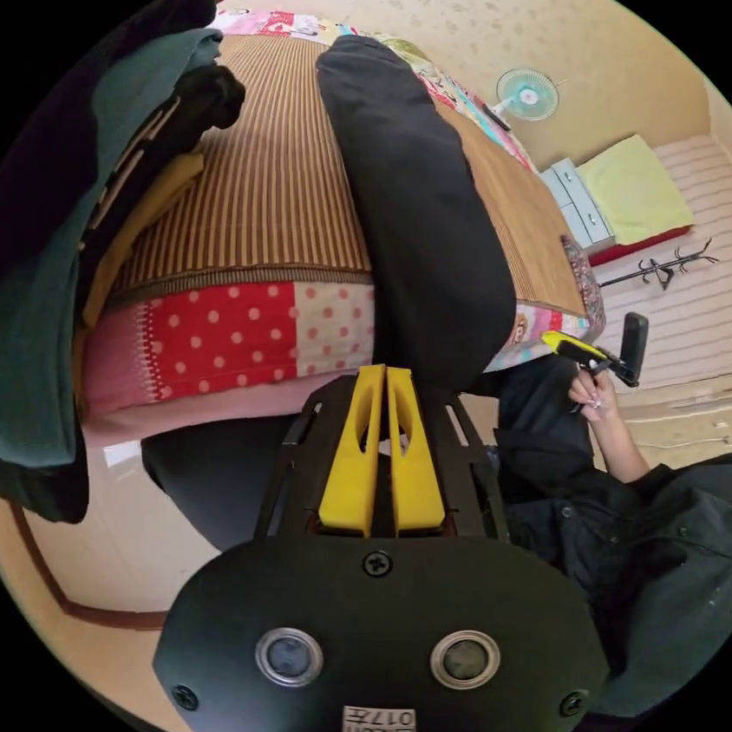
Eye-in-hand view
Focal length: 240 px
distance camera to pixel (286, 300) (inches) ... 8.3
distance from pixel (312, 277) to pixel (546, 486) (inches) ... 22.0
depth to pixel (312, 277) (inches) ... 8.7
